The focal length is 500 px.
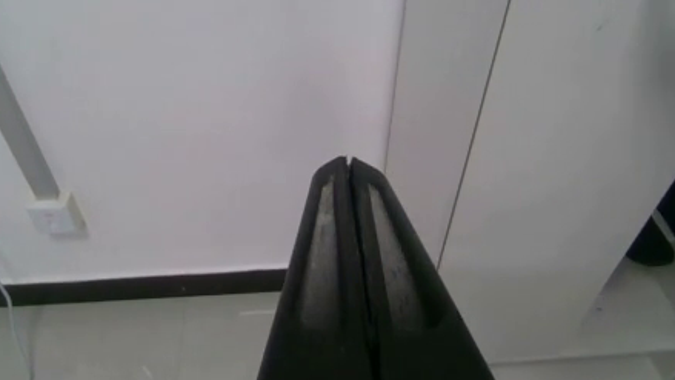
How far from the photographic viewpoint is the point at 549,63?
36.7cm

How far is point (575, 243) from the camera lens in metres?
0.528

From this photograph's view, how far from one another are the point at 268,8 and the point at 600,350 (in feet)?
2.121

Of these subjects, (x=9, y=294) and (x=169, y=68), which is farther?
(x=9, y=294)

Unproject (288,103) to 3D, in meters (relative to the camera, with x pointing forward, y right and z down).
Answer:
(0.632, -0.064, -0.108)

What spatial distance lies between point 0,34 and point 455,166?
0.501 m

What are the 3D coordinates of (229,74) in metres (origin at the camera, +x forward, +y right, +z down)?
(0.596, -0.131, -0.138)

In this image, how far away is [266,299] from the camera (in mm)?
853

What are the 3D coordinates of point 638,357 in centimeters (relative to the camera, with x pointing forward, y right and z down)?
(83.3, 48.4, 27.1)

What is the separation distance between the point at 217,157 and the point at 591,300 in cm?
50.3

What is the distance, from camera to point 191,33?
21.89 inches

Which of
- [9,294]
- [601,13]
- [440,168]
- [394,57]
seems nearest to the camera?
[601,13]

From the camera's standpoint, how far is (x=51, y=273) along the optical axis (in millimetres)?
774

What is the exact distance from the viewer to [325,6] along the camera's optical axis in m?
0.562

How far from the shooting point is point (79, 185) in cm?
66.8

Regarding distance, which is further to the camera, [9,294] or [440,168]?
[9,294]

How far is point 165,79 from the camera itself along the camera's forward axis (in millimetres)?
586

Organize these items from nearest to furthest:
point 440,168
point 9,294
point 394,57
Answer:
1. point 440,168
2. point 394,57
3. point 9,294

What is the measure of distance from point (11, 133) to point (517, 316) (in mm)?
655

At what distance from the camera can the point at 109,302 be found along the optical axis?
82.6 centimetres

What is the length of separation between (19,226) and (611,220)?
76.0 cm

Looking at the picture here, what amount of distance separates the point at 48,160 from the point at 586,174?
2.056ft

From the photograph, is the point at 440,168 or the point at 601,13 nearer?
the point at 601,13
